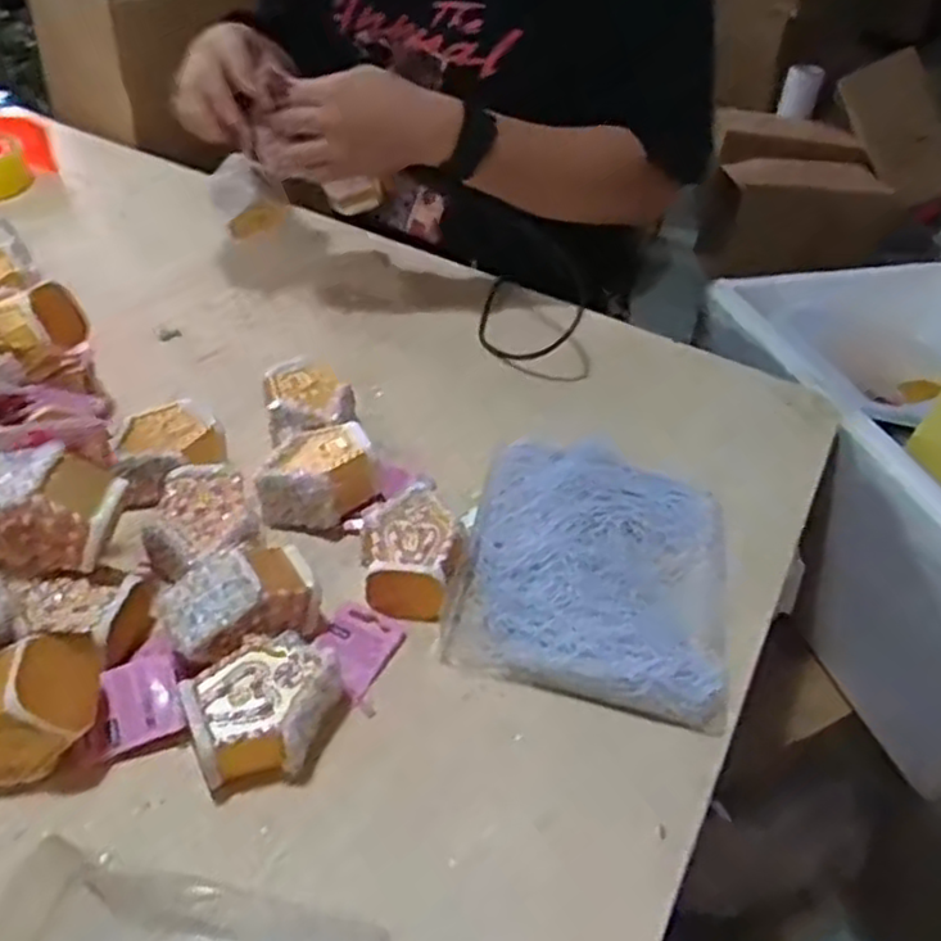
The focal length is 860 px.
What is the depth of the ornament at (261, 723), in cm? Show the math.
Opposite edges: (189, 732), (343, 690)
Actual size ~ 8.7 cm
Size in pixels = sqrt((343 - 189)**2 + (732 - 690)**2) = 160 px
Distance from the camera = focal length * actual size / size in pixels = 860 * 8.7 / 160 = 46.8 cm
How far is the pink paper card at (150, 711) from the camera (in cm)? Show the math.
Opposite edges: (143, 653), (143, 750)
Actual size ~ 5.4 cm
Size in pixels = 750 - 653 = 97 px
Distance from the camera = focal length * actual size / size in pixels = 860 * 5.4 / 97 = 47.9 cm
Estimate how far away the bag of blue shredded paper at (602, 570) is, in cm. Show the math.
Opposite edges: (466, 542), (725, 614)
Actual size ~ 18.8 cm
Size in pixels = sqrt((725 - 466)**2 + (614 - 542)**2) = 269 px
Distance from the camera = focal length * actual size / size in pixels = 860 * 18.8 / 269 = 60.1 cm
